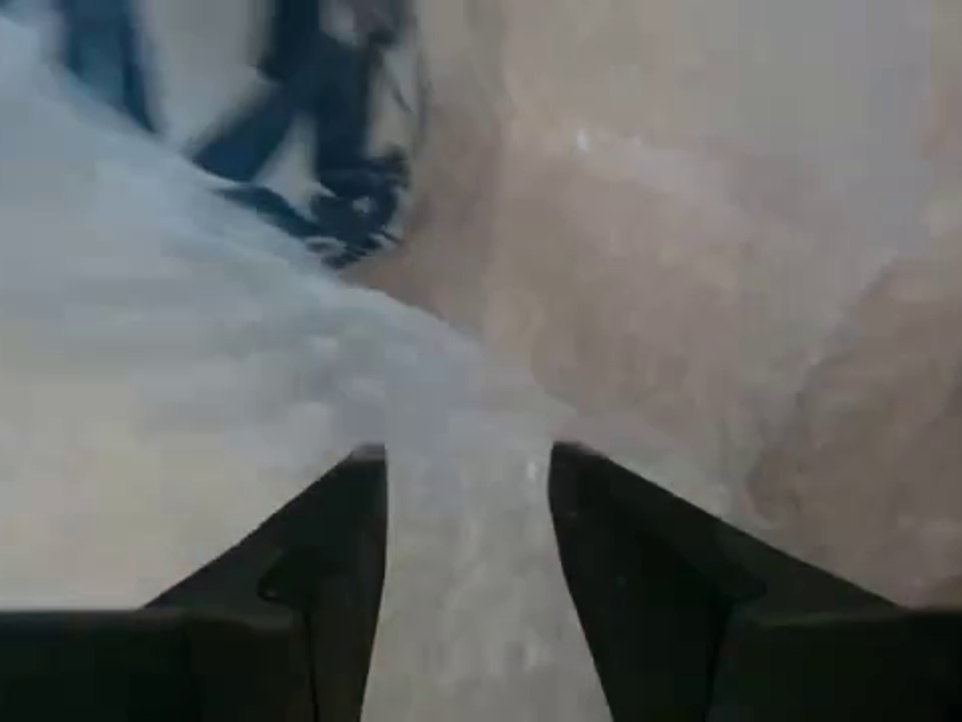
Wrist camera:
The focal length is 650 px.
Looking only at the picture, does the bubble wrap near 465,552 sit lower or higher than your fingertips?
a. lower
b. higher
a. lower

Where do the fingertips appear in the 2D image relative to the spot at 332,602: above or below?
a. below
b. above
b. above

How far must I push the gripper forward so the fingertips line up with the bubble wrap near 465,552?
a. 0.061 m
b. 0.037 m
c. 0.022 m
b. 0.037 m

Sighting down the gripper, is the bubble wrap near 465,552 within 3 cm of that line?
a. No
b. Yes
a. No

